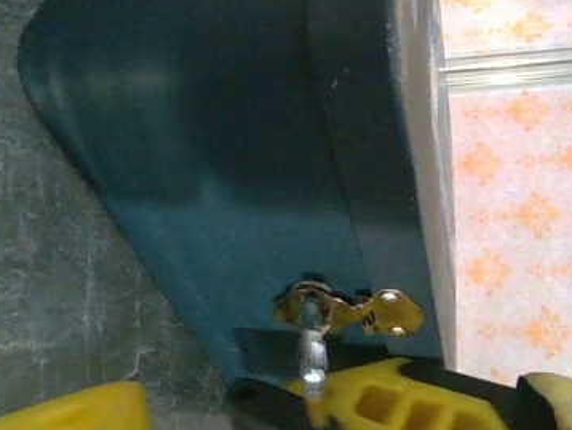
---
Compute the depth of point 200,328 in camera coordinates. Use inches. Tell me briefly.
Somewhere near 7.3 in.
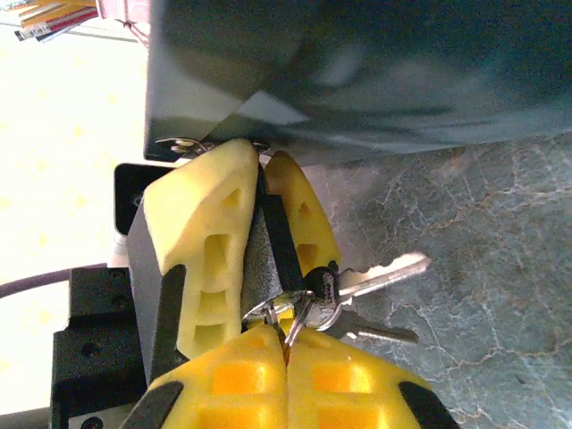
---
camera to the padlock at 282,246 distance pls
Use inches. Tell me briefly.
Depth: 3.5 in.
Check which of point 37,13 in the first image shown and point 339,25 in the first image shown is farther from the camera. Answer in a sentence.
My answer is point 37,13 in the first image shown.
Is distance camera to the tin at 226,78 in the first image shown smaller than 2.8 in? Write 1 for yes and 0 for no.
0
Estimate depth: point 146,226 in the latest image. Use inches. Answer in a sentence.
It's about 4.0 in away.
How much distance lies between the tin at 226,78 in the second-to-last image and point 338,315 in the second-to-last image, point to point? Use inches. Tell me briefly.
Roughly 2.8 in.
